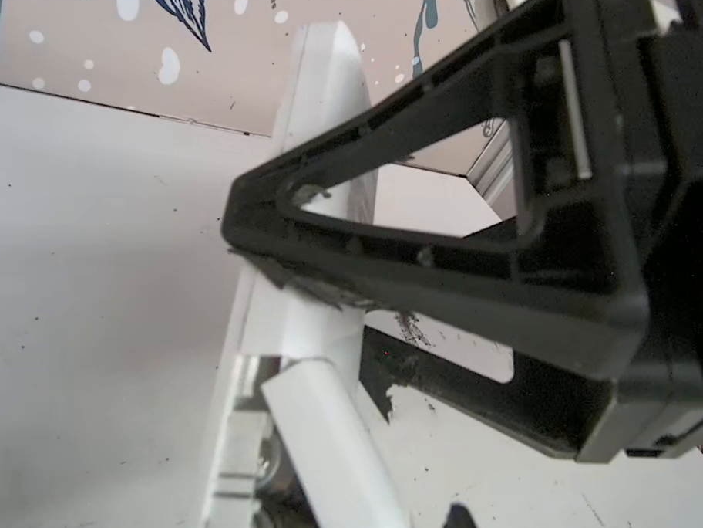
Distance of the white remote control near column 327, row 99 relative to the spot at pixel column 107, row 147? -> It comes to 277 mm.
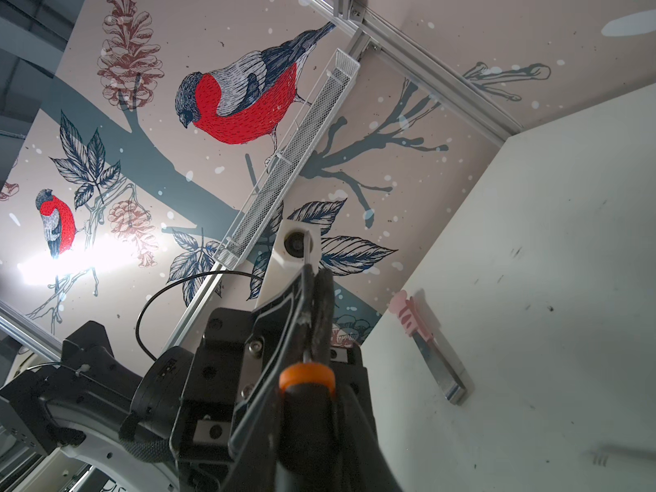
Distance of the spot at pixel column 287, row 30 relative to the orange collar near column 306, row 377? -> It comes to 706 mm.
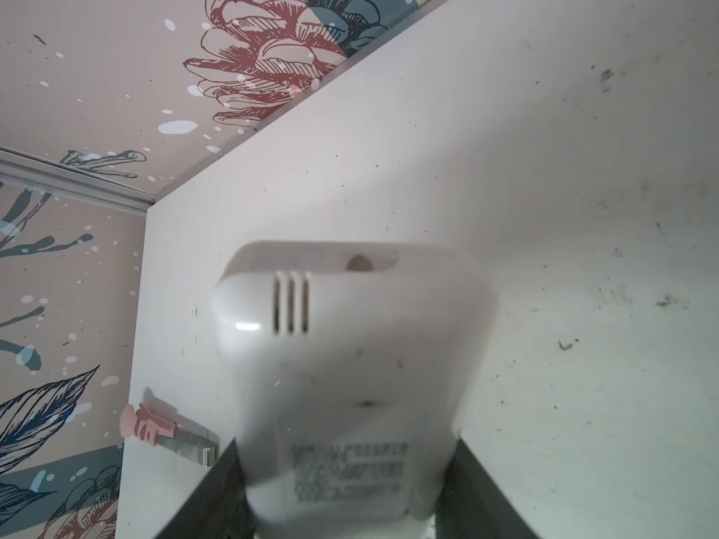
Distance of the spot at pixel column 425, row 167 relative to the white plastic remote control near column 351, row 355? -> It comes to 217 mm.
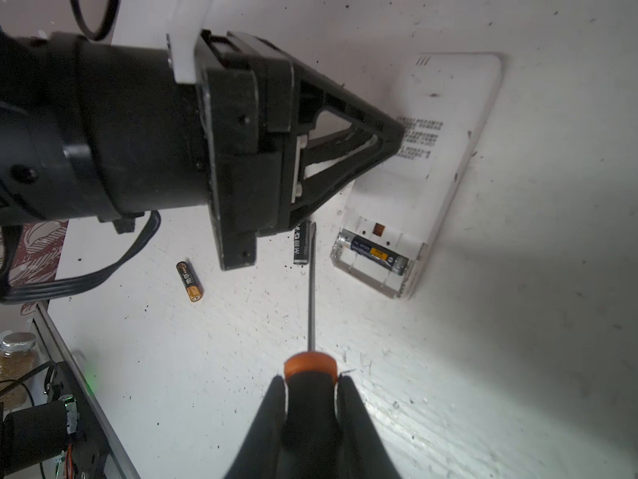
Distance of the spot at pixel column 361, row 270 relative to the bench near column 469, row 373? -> It comes to 71 mm.
